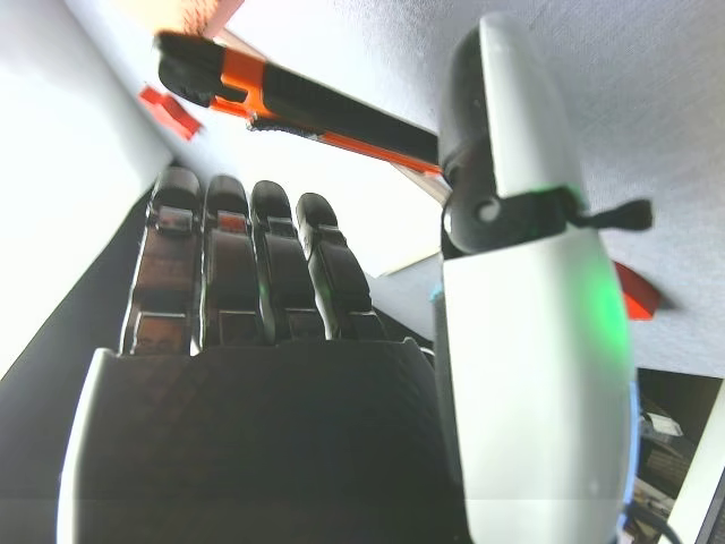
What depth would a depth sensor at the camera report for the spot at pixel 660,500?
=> ~1.48m.
